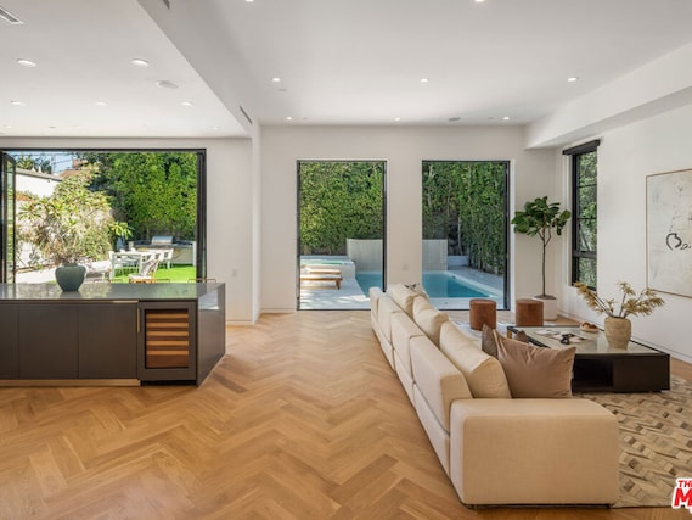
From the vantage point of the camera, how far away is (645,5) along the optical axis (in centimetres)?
346

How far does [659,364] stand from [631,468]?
5.44ft

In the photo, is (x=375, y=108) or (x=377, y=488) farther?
(x=375, y=108)

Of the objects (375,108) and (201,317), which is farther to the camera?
(375,108)

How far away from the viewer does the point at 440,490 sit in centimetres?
229

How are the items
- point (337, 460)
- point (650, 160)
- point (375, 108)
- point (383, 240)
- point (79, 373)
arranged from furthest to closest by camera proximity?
point (383, 240)
point (375, 108)
point (650, 160)
point (79, 373)
point (337, 460)

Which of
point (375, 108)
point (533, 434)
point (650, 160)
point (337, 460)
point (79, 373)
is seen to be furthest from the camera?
point (375, 108)

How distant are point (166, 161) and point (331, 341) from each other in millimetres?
3932

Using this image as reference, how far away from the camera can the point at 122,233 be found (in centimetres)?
680

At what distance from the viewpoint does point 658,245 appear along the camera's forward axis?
5.06 m

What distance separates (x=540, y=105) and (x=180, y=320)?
5664 mm

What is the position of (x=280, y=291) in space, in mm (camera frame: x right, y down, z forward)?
(-1149, 551, 7348)

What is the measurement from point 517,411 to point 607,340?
2523 mm

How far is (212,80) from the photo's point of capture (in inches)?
167

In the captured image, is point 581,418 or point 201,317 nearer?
point 581,418

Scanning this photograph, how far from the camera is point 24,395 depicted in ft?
12.0

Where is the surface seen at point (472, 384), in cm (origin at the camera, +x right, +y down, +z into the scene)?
(69, 68, 232)

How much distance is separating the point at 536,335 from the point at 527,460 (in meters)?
2.52

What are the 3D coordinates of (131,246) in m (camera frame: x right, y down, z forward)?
(-3.48, -0.22, 6.82)

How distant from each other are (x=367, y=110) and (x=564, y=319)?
15.0 feet

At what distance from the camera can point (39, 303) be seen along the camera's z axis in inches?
148

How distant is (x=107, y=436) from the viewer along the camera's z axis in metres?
2.90

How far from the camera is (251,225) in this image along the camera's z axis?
656cm
